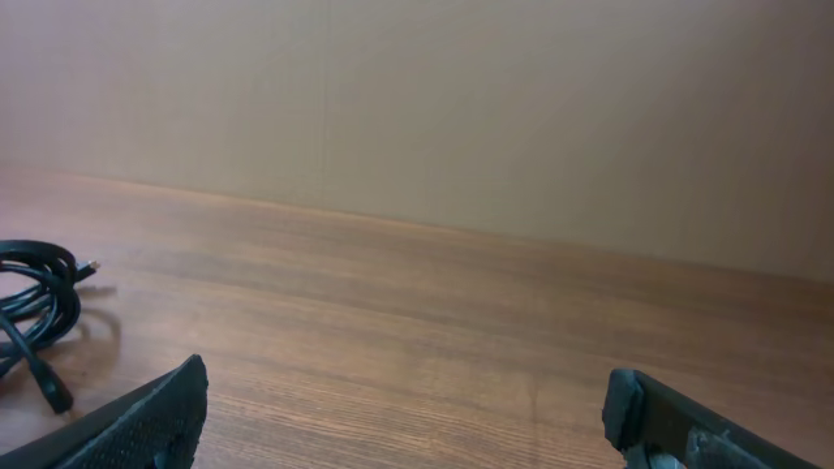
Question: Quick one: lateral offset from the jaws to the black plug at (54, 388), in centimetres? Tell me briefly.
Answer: 24.4 centimeters left to line up with the black plug at (54, 388).

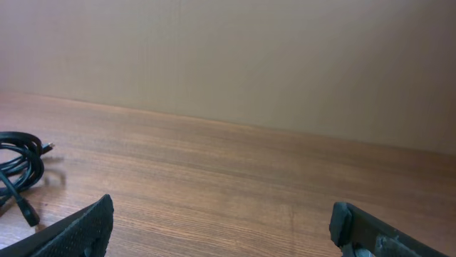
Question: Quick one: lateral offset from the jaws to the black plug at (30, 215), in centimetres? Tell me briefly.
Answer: 24.2 centimeters left to line up with the black plug at (30, 215).

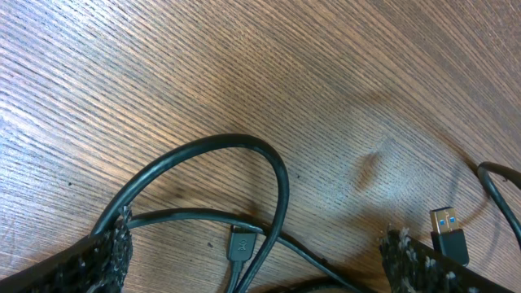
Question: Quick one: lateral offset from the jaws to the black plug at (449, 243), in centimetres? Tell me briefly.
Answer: 13.3 centimeters right to line up with the black plug at (449, 243).

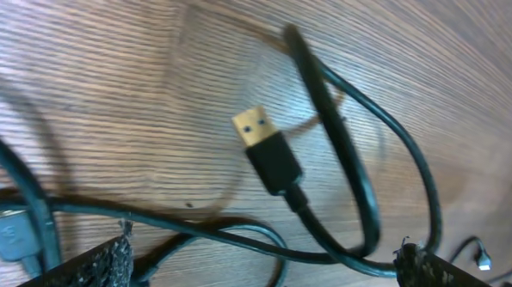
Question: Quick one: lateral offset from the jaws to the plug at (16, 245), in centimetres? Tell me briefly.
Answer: 9.4 centimeters left to line up with the plug at (16, 245).

